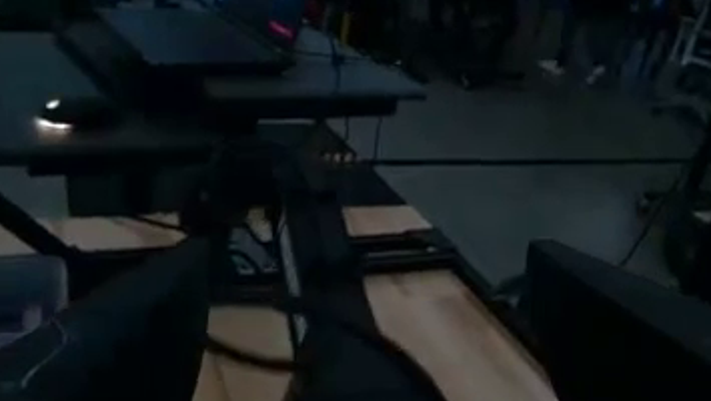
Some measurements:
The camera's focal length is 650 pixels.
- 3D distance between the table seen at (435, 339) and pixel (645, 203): 3.14 m
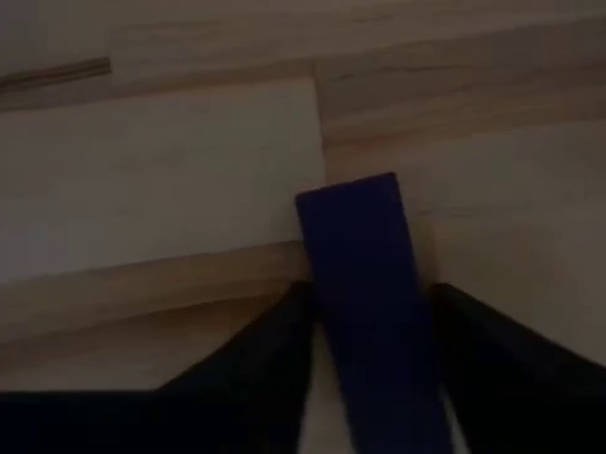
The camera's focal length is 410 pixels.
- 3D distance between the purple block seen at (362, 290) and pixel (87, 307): 0.07 m
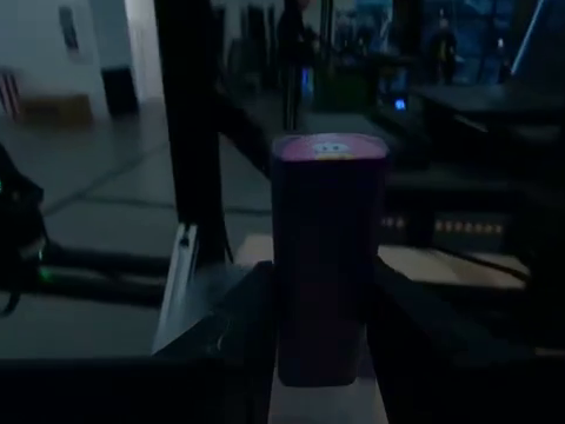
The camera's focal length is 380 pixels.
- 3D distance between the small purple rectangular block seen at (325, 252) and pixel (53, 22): 5.51 m
